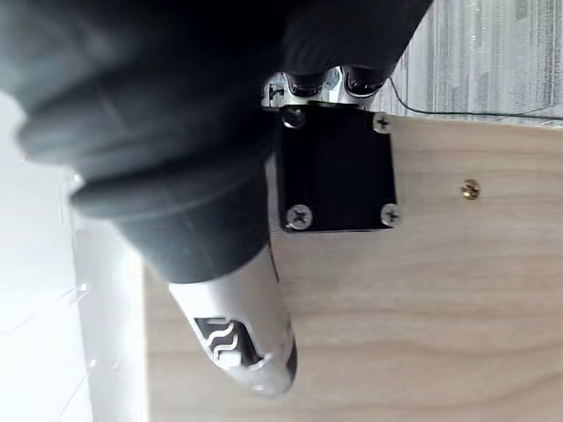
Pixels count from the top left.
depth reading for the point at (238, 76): 4.9 cm
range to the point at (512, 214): 12.5 cm
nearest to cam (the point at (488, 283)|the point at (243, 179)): The point at (243, 179)
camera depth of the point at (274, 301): 8.1 cm
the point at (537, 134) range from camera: 12.8 cm
